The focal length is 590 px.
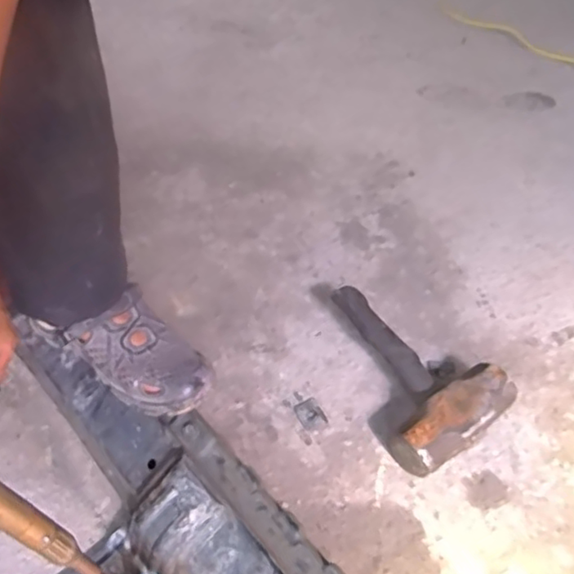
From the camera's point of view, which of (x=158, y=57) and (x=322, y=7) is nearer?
(x=158, y=57)

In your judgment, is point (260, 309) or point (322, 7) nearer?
point (260, 309)

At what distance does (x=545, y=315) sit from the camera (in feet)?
2.779

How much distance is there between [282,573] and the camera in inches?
20.11

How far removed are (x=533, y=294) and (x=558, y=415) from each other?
0.617 ft

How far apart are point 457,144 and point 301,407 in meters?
0.627

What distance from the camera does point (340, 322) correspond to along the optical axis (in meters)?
0.827

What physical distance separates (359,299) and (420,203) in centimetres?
28.7

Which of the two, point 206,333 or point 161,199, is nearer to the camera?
point 206,333

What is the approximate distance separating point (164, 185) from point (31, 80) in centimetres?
61.1

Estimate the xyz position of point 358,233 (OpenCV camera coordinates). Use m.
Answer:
(0.110, -0.083, 0.948)

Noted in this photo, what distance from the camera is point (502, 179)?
1.038 m

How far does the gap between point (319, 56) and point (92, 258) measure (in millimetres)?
927

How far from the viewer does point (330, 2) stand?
1.504 meters

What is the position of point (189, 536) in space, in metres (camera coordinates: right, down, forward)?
(-0.092, 0.235, 0.543)

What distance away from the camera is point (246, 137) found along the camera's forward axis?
111.5cm

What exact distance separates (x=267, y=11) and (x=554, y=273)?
99.1cm

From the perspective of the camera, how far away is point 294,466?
68.6 cm

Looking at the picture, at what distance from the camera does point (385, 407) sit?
2.429ft

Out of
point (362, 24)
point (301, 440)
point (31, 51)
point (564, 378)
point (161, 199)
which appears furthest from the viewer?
point (362, 24)

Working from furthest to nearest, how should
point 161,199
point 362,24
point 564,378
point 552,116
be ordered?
1. point 362,24
2. point 552,116
3. point 161,199
4. point 564,378

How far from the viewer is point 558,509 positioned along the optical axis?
26.42 inches

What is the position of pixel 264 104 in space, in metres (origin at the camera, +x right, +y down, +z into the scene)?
(-0.048, -0.360, 1.178)
